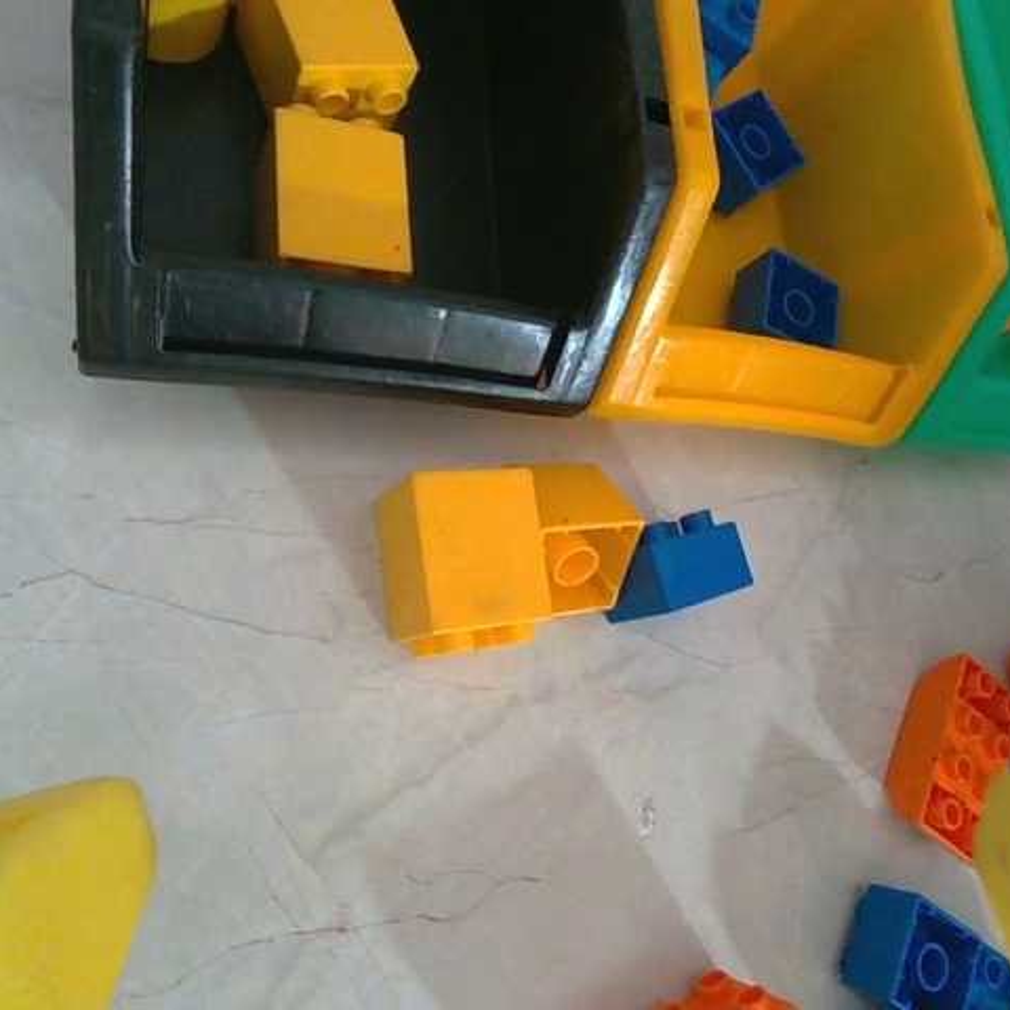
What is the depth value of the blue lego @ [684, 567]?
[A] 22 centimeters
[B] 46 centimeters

[A]

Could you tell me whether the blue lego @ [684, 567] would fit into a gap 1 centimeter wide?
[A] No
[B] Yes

[A]

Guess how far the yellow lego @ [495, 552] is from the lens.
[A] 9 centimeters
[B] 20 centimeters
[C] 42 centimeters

[B]

